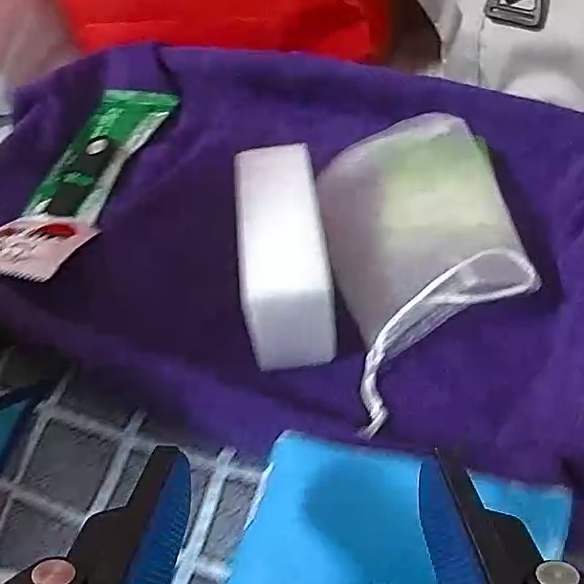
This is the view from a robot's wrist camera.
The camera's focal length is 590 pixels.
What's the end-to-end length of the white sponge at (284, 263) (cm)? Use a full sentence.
Judging from the image, the white sponge at (284, 263) is about 9.1 cm long.
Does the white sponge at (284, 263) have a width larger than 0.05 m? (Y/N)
N
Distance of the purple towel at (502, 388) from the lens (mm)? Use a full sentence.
The depth of the purple towel at (502, 388) is 219 mm.
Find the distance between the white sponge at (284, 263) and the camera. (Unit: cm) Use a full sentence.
From where the picture was taken, the white sponge at (284, 263) is about 20.8 cm away.
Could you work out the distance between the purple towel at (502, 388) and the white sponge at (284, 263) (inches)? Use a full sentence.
The white sponge at (284, 263) lies at a distance from the purple towel at (502, 388) of about 3.8 in.
